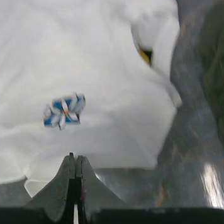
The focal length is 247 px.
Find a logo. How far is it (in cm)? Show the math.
Position in the image: (63, 111)
Edges: (61, 98), (67, 123)
Apparent size = √((67 − 61)² + (123 − 98)²) = 26 px
True size ≈ 5.2 cm
Distance = focal length × true size ÷ apparent size = 247 × 5.2 ÷ 26 = 49.4 cm
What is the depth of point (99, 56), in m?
0.458
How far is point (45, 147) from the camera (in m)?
0.461
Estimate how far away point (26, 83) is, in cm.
51.6
